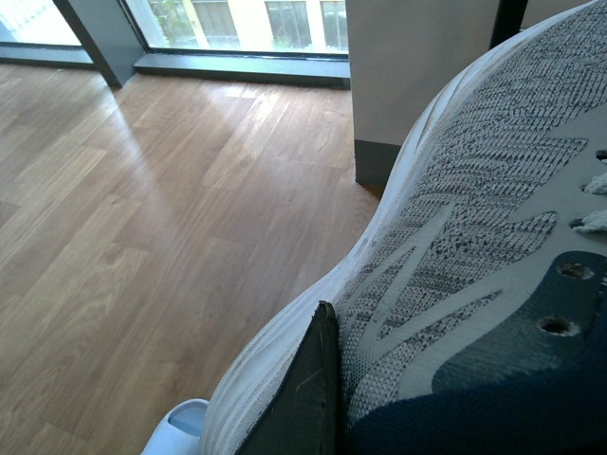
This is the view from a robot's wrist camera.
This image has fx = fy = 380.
At which pixel can you see the grey knit sneaker, and how far away, in inches? Not visible? Then just say can't see it. Answer: 455,228, 3.5 inches
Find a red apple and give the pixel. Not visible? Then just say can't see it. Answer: can't see it
